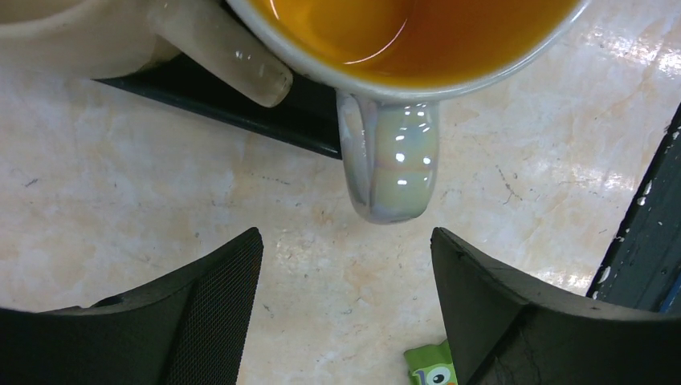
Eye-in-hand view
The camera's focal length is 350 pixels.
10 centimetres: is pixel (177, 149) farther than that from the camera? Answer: yep
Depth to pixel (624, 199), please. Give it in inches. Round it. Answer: Close to 9 inches.
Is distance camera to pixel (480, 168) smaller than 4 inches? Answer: nope
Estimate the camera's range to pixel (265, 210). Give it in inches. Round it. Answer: Pixel (265, 210) sits about 8 inches away.
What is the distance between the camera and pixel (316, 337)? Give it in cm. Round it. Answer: Estimated at 23 centimetres.
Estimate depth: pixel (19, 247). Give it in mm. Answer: It's about 187 millimetres away.
